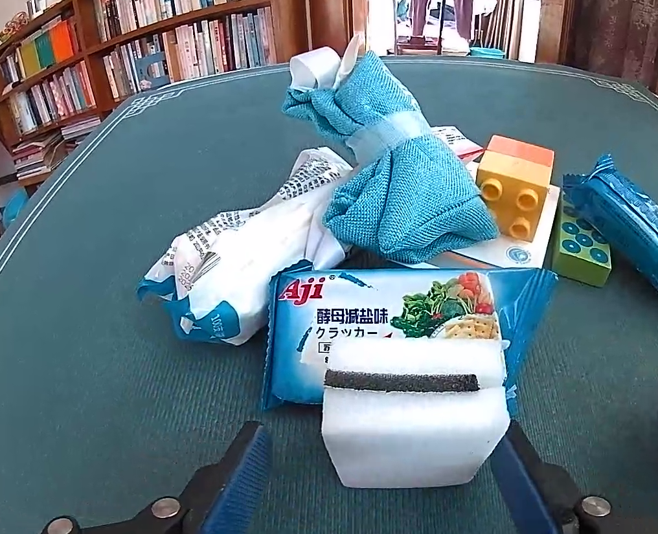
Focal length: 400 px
- Is it the case that the dark strip @ (409, 384) is closer to the camera than the Aji cracker pack @ (400, 314)? Return a boolean.
= true
- Is it the case that the blue snack pack @ (640, 235) is closer to the camera than point (392, 400)? Return a boolean.
= false
- Is it the case that the green dotted block @ (581, 244) is closer to the camera than the white wipes pack @ (245, 248)? Return a boolean.
= false
- Is it the case that point (548, 4) is closer to the camera than the yellow-orange block @ (513, 187)? Return a boolean.
= false
- Is it the case that point (592, 288) is closer to the camera than point (430, 311)? Return a boolean.
= false
- Which one is more in the foreground, point (74, 325) or point (317, 47)?
= point (74, 325)
- What depth does the camera see point (628, 204) at, in cm? Digits only.
= 15.9
